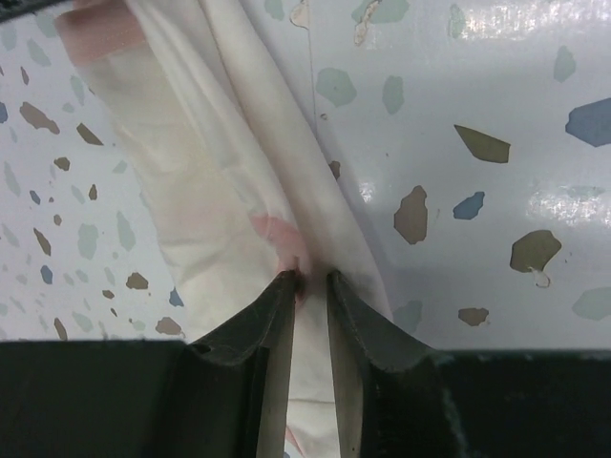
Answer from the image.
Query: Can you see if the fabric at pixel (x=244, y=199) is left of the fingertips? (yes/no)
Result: Yes
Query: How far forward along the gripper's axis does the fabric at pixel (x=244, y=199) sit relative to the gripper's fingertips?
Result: It's 0.024 meters.
